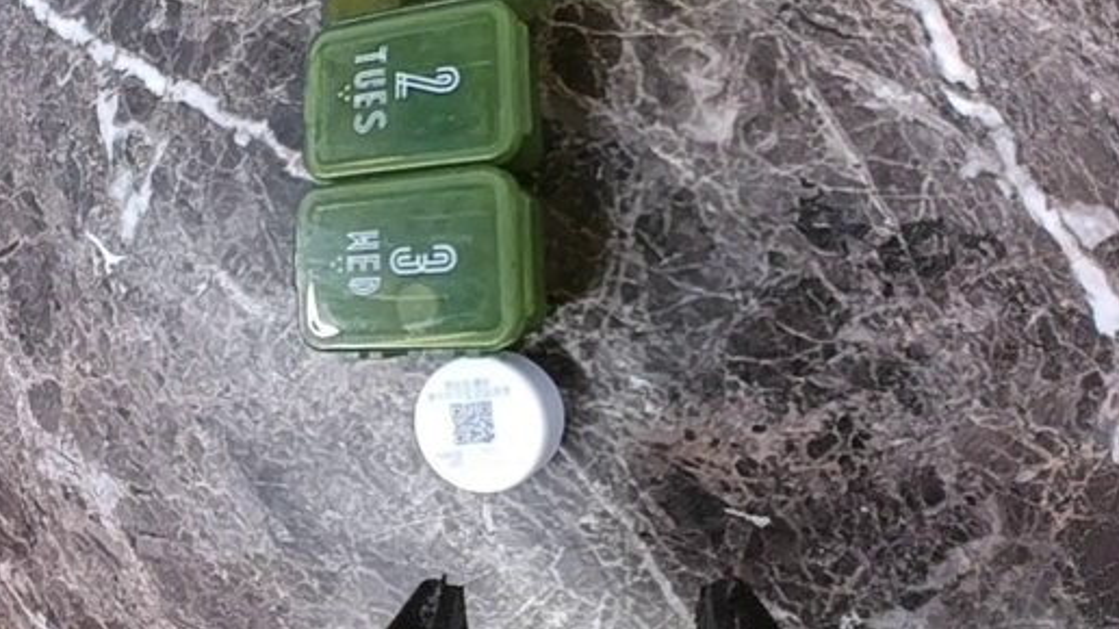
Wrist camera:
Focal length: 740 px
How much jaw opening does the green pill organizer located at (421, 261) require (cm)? 2.8 cm
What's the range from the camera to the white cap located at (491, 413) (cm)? 12.8 cm
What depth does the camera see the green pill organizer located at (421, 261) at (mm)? 117 mm
